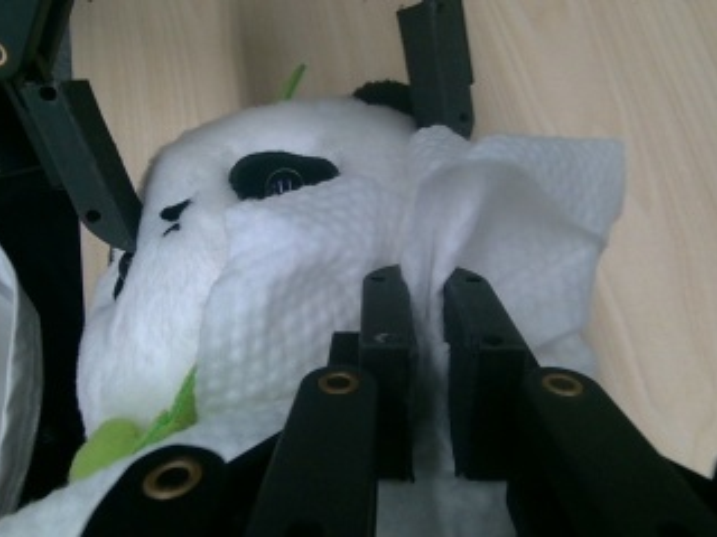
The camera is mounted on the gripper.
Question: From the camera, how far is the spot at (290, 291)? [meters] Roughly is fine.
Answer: 0.09

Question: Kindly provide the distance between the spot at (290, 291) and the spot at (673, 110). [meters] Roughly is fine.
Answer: 0.23

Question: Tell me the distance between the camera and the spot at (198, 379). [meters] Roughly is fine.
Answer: 0.08

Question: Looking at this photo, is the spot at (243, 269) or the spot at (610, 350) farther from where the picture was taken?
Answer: spot at (610, 350)

